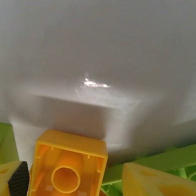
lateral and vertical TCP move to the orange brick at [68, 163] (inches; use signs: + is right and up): (-0.1, +0.3)
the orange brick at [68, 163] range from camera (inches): 3.4
